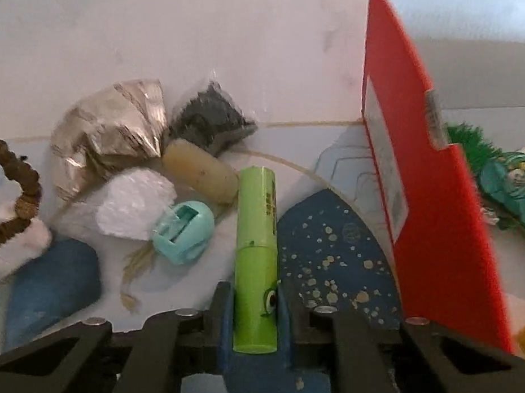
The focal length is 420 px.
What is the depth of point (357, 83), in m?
0.313
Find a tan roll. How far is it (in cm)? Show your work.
Location: (202, 170)
Edge pixels: (191, 190), (211, 155)
Size in the image = √((211 − 191)² + (190 − 155)²) = 40 px
Real size ≈ 2.5 cm
Depth = focal length × real size ÷ size in the image = 420 × 2.5 ÷ 40 = 26.2 cm
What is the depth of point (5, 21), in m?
0.459
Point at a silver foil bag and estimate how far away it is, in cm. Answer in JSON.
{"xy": [112, 136], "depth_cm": 25.5}
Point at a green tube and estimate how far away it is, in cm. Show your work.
Location: (256, 260)
Edge pixels: (235, 260), (277, 260)
Size in the image = 277 − 235 = 42 px
Real size ≈ 1.6 cm
Depth = focal length × real size ÷ size in the image = 420 × 1.6 ÷ 42 = 16.0 cm
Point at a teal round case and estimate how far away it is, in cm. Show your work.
Location: (184, 232)
Edge pixels: (167, 259), (203, 202)
Size in the image = √((203 − 167)² + (259 − 202)²) = 67 px
Real size ≈ 3.9 cm
Depth = focal length × real size ÷ size in the image = 420 × 3.9 ÷ 67 = 24.4 cm
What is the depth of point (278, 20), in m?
0.369
